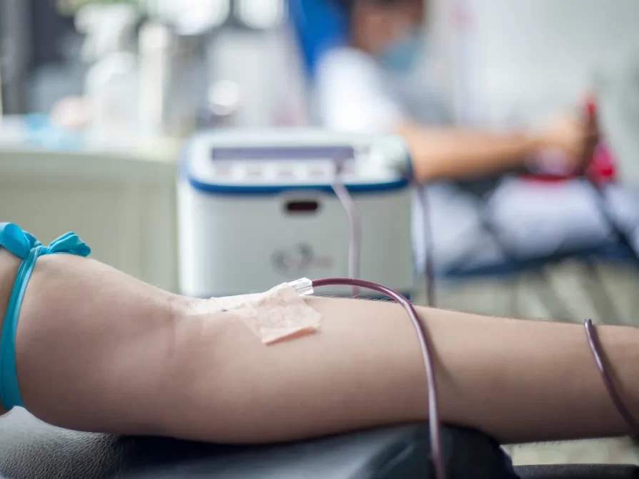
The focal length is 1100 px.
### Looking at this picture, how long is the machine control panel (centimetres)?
around 24 cm

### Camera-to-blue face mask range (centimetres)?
around 223 cm

